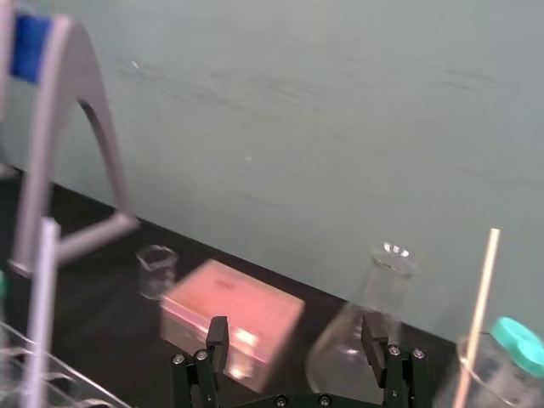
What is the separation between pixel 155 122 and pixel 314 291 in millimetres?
567

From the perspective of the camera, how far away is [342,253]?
2.320ft

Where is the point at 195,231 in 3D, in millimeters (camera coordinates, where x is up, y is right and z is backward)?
(-57, -205, -855)

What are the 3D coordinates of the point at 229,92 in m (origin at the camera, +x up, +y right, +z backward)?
(0.240, -0.093, -0.685)

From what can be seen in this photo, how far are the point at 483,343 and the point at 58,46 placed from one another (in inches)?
18.91

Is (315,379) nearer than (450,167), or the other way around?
(315,379)

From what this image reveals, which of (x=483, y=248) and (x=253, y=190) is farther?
(x=253, y=190)

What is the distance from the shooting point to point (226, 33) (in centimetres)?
64.6

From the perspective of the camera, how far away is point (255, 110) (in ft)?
2.22

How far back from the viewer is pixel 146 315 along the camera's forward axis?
36.0 centimetres

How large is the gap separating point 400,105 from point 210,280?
43.7 centimetres

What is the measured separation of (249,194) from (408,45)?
0.42 m

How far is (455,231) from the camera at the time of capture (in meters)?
0.60

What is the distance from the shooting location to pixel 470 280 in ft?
2.02

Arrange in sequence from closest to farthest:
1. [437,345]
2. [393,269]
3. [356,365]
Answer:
[393,269]
[356,365]
[437,345]

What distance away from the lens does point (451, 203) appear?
0.59m

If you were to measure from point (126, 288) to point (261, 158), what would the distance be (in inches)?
15.87

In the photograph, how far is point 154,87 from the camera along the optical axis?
2.462 feet

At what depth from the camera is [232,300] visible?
0.33 metres

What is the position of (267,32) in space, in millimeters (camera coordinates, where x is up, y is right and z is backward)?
(328, -15, -616)

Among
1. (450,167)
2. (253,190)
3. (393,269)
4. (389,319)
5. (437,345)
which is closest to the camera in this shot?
(393,269)

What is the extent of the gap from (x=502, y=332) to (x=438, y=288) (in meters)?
0.41

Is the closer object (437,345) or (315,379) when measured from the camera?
(315,379)
